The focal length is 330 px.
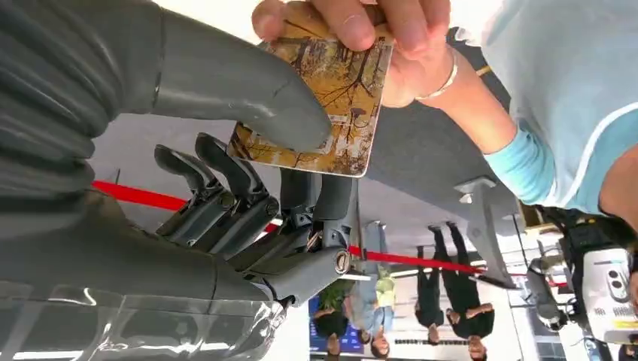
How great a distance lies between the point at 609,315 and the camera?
4.739 feet

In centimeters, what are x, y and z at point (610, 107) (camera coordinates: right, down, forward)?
(41.8, -10.9, 46.2)

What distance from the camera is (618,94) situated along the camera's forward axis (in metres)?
0.458

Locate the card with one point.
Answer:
(340, 101)

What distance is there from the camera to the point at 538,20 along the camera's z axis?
56.9 centimetres

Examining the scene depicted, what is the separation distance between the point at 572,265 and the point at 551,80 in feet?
4.943

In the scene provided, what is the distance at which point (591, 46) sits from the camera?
48.9 centimetres

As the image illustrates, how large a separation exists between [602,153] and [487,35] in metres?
0.326

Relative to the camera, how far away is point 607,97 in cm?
46.6

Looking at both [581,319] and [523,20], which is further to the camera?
[581,319]

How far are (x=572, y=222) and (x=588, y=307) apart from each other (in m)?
0.416

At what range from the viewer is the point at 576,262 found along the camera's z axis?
1589 mm

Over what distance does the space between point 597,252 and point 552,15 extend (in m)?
1.502

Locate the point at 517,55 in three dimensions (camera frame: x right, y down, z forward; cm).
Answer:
(37.2, -24.0, 60.6)

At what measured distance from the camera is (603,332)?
1441mm

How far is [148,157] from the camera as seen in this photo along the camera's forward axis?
2425 millimetres
